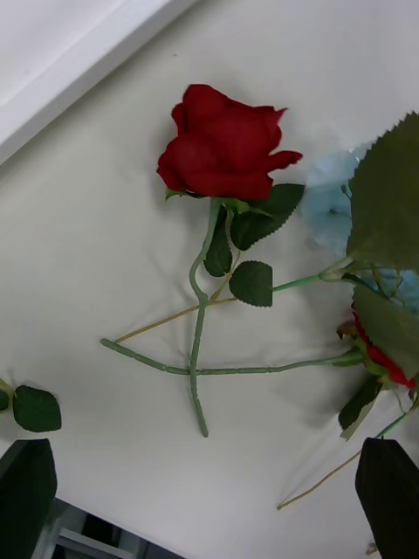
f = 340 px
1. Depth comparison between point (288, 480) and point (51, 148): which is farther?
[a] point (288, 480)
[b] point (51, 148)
a
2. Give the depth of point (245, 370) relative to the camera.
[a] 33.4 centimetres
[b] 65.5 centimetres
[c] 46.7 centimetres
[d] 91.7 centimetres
a
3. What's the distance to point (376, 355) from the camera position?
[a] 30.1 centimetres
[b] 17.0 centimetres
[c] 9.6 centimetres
a
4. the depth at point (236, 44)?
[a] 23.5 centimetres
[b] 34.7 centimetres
a
